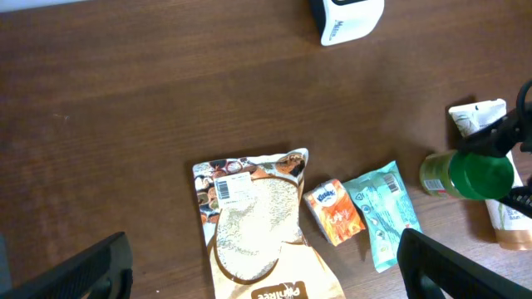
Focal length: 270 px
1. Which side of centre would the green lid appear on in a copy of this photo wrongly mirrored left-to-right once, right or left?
Left
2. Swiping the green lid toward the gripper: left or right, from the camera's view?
Left
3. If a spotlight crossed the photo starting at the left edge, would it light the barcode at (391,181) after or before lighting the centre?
After
